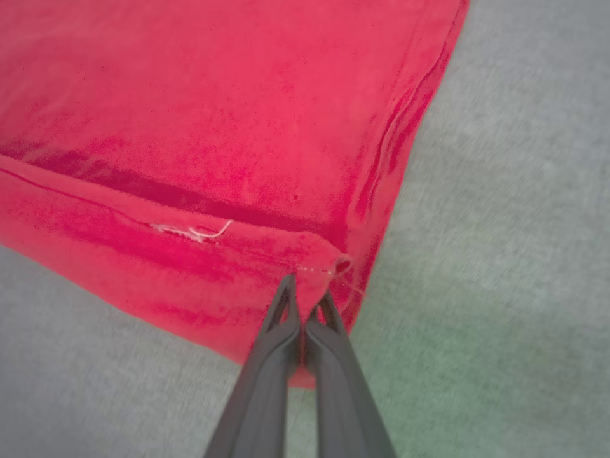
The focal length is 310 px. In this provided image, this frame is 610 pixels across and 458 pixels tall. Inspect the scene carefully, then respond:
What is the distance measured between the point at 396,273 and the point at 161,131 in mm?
144

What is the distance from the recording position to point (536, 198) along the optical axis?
0.471 ft

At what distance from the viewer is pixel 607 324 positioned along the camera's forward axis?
0.130m

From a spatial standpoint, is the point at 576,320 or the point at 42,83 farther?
the point at 42,83

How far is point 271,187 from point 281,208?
0.49 inches

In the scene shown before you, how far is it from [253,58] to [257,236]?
0.344 ft

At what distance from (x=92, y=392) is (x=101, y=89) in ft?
0.560

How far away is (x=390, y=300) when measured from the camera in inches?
5.52

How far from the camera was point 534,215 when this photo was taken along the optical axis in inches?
5.59

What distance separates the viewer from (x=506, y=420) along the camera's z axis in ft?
0.415

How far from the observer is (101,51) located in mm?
184

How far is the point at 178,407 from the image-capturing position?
146 millimetres

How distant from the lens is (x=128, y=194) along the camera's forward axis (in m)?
0.156

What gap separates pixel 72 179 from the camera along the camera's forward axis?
16.4cm

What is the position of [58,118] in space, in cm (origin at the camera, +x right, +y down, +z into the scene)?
(-15.0, -6.7, 18.0)

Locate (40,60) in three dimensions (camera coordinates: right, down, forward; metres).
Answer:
(-0.174, -0.111, 0.191)

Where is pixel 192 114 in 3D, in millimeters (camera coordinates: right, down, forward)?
(-62, -63, 168)

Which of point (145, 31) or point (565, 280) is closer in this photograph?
point (565, 280)

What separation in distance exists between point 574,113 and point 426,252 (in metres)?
0.104

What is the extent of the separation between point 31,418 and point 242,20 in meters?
0.254

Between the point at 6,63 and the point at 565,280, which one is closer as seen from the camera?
the point at 565,280
